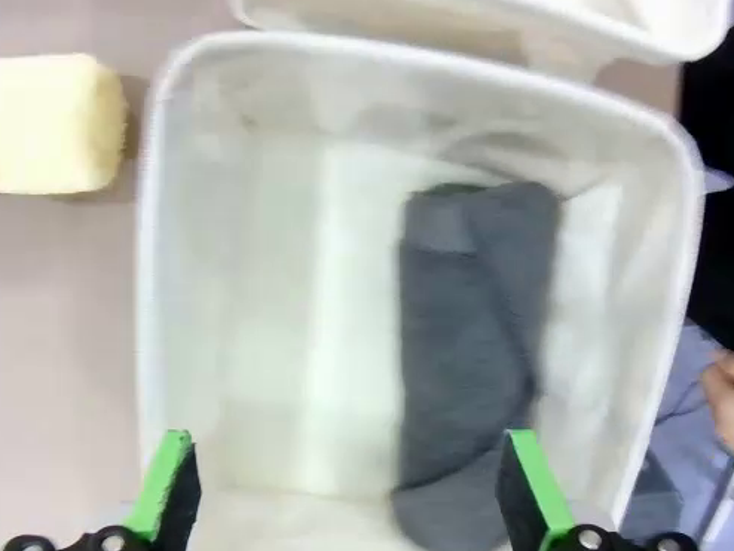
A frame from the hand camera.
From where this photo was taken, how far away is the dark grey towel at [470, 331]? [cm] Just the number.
24.5
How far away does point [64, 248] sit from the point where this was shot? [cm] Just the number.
29.3
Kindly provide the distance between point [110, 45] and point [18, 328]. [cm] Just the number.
19.4
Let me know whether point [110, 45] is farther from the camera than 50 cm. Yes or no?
No
